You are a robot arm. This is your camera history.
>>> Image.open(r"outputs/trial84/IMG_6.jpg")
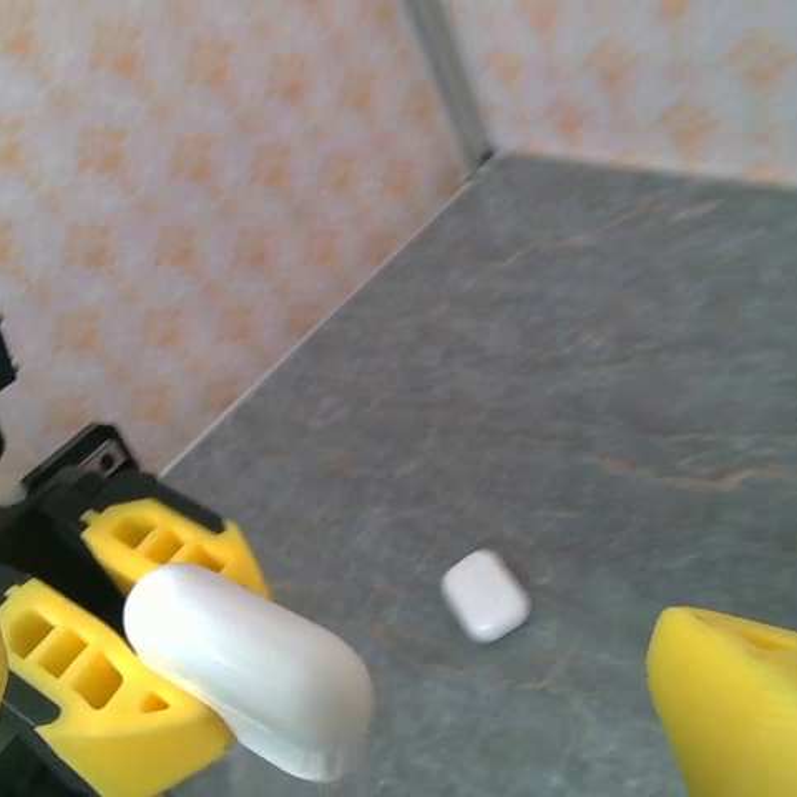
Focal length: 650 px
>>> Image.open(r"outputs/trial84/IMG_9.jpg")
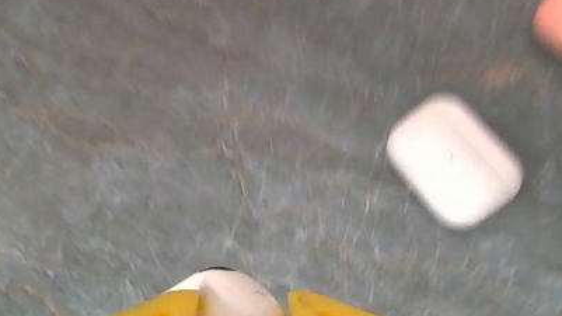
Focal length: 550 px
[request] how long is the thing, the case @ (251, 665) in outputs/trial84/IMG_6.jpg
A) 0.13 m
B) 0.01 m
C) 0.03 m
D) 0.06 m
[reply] D
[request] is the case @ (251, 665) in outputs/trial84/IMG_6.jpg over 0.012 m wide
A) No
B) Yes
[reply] B
